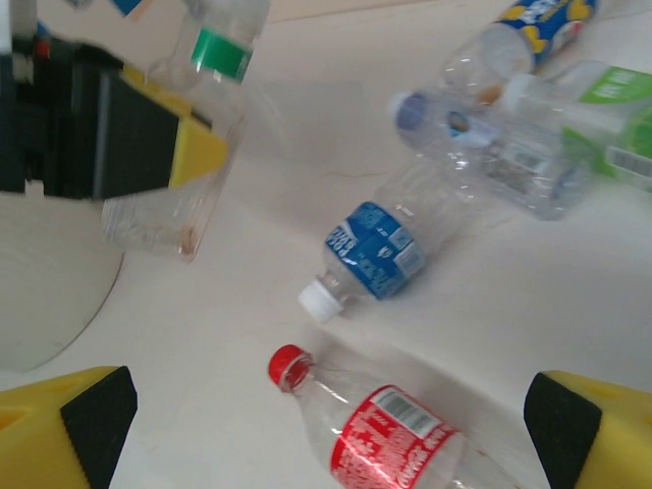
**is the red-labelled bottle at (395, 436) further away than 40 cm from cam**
no

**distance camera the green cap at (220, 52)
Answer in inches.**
about 8.4 in

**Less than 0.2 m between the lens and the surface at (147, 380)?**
no

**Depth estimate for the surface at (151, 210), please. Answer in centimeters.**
about 22.6 cm

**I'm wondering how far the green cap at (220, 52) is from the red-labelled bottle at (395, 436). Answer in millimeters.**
about 220 mm

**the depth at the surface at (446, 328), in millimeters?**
about 279 mm

